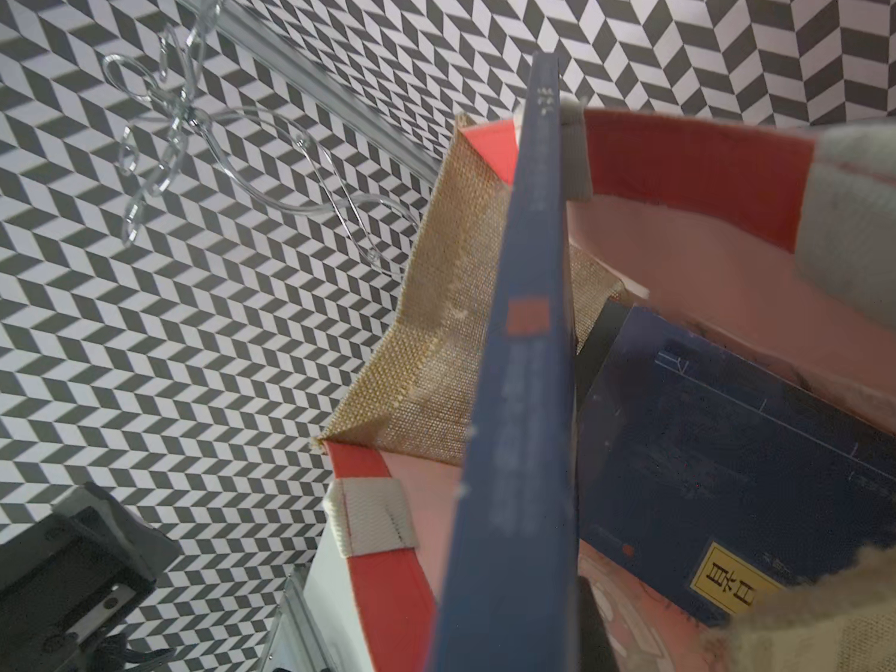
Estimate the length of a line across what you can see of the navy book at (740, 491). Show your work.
True span ≈ 13.6 cm
Endpoints: (682, 609), (794, 385)
Span in the image = √((794 − 682)² + (609 − 385)²) = 250 px
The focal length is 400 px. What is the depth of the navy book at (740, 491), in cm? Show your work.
Distance from the camera = focal length × true span ÷ span in the image = 400 × 13.6 ÷ 250 = 21.8 cm
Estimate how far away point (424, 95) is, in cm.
49.6
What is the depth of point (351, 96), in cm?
59.1
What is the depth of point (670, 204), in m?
0.123
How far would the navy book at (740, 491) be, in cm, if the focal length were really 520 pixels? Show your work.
Distance from the camera = focal length × true span ÷ span in the image = 520 × 13.6 ÷ 250 = 28.3 cm
